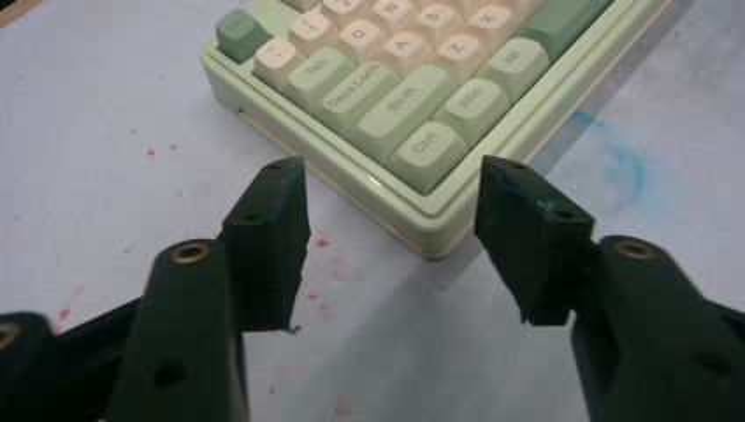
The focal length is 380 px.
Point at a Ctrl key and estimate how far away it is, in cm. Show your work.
Pixel: (433, 152)
Edges: (404, 180), (454, 130)
Size in pixels = √((454 - 404)² + (180 - 130)²) = 71 px
True size ≈ 2.2 cm
Depth = focal length × true size / size in pixels = 380 × 2.2 / 71 = 11.8 cm
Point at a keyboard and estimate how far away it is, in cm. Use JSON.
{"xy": [394, 88], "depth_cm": 13.6}
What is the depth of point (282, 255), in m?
0.080
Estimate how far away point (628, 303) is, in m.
0.061
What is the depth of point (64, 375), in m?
0.062
